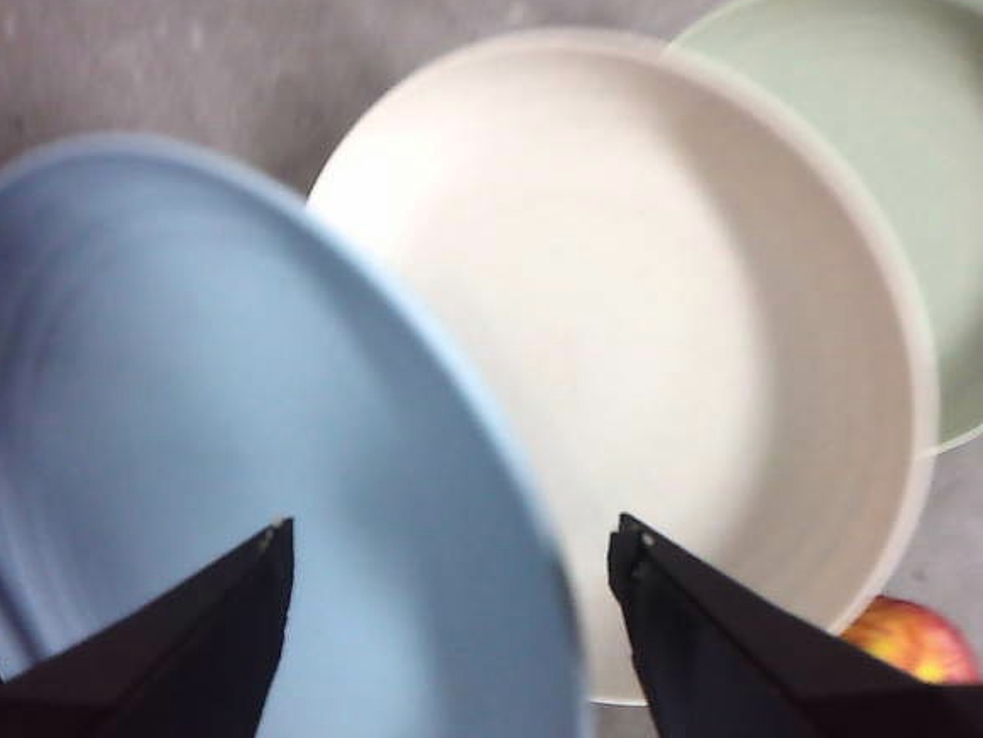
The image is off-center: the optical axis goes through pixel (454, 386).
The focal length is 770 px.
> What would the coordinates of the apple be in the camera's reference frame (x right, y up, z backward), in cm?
(18.1, -10.0, -31.4)
